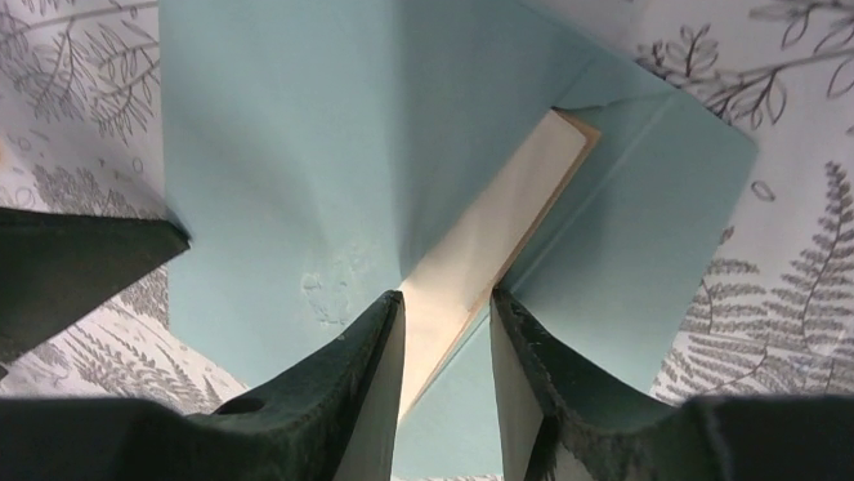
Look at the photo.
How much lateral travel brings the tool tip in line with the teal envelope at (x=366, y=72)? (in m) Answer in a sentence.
To be in line with the teal envelope at (x=366, y=72), the fingertips should slide 0.017 metres left.
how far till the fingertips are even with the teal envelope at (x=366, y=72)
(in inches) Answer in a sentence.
The teal envelope at (x=366, y=72) lies ahead of the gripper tips, along the gripper axis, by 0.9 inches.
